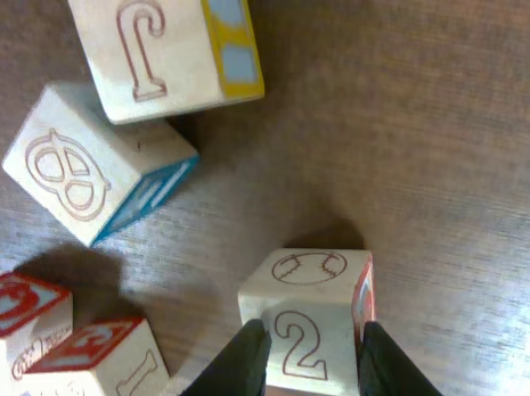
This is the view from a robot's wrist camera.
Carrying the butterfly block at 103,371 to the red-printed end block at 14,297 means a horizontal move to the left in the frame.
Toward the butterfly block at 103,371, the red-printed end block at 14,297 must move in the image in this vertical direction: down.
